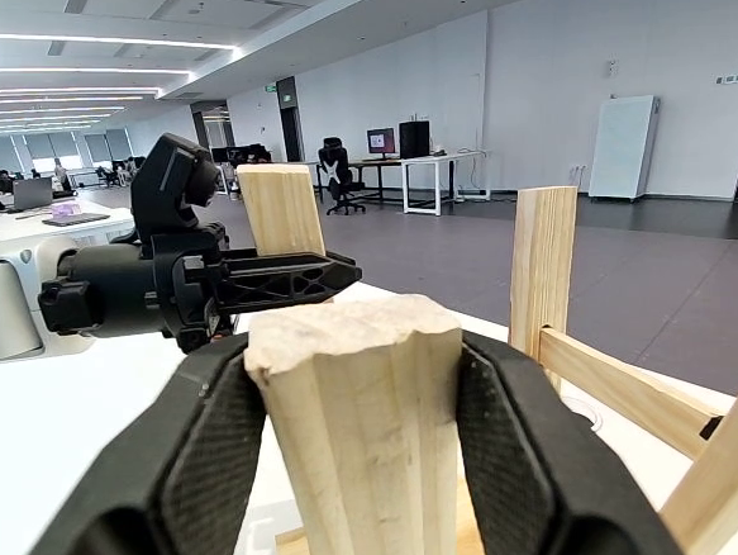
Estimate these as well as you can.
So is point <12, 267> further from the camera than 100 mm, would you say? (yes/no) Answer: yes
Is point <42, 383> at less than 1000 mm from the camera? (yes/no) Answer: yes
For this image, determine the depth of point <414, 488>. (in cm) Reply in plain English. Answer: Measured from the camera, point <414, 488> is 9.7 cm away.
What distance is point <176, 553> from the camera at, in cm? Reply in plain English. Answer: Seen from the camera, point <176, 553> lies at a depth of 5.4 cm.
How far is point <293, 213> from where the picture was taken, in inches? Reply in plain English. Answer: The depth of point <293, 213> is 8.7 in.
